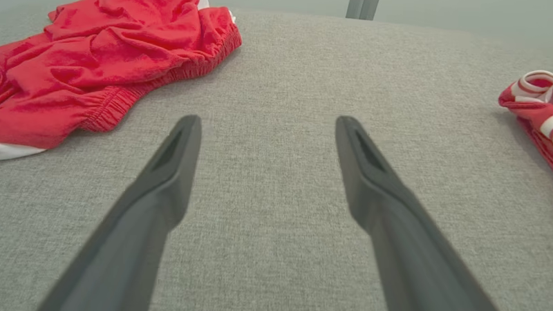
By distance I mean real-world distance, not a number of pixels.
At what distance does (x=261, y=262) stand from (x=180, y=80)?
6.53 inches

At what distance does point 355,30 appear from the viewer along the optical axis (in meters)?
0.40

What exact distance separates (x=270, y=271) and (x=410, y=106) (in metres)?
0.19

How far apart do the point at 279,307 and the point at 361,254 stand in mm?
54

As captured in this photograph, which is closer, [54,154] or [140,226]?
[140,226]

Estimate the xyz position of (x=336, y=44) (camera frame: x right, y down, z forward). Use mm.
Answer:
(67, -123, 363)

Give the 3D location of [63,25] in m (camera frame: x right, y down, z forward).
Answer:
(-0.213, -0.129, 0.307)

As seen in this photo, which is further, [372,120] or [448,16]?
[448,16]

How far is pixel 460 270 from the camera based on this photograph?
0.216 ft

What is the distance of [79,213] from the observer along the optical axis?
191 millimetres

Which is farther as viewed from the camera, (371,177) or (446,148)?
(446,148)

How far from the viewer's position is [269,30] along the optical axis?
1.217 ft

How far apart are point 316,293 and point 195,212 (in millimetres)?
79

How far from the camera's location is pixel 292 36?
1.197ft

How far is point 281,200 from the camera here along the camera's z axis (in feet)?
0.70

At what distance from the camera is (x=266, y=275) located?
0.18 m

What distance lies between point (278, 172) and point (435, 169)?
110 mm

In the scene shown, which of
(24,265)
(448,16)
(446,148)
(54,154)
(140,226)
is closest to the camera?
(140,226)

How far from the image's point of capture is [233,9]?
1.366 ft

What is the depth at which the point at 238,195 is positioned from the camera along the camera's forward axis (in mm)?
211

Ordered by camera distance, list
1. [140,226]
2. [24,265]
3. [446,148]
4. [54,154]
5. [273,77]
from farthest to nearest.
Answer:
[273,77] → [446,148] → [54,154] → [24,265] → [140,226]

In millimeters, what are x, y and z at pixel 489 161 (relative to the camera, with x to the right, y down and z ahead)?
(155, 4, 253)

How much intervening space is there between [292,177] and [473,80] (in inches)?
9.18
